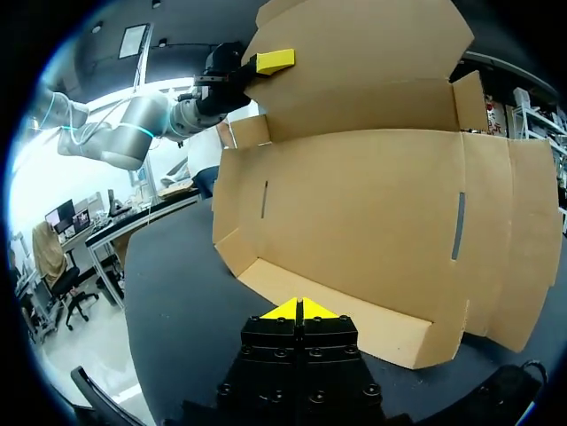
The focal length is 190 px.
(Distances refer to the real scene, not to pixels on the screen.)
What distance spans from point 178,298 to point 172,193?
3.972ft

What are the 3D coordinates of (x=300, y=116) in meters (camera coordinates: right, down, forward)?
(0.003, -0.114, 0.168)

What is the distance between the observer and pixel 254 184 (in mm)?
222

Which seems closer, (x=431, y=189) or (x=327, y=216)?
(x=431, y=189)

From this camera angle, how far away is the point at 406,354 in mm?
88

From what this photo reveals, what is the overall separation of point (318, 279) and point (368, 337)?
7.6cm

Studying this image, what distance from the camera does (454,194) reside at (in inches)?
3.63

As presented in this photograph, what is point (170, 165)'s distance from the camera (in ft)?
7.72

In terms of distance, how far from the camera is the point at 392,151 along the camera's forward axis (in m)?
0.12

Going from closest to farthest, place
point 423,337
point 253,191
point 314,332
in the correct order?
point 314,332 < point 423,337 < point 253,191

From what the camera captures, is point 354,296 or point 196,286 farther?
point 196,286

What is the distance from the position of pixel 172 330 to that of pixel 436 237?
0.23 metres

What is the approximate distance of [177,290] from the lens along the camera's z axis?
179 mm

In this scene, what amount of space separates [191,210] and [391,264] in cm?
56.9

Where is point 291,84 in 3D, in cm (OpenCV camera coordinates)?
(-0.6, -14.7, 15.2)

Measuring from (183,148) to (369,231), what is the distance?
3298 mm

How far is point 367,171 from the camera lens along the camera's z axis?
136mm

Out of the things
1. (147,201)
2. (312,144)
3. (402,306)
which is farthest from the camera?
(147,201)

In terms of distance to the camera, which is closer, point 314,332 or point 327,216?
point 314,332

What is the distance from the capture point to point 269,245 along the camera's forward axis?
8.34 inches

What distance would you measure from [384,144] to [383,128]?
0.01 m

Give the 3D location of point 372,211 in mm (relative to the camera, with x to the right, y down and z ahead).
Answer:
(58, -12, 135)

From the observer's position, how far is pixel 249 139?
197mm
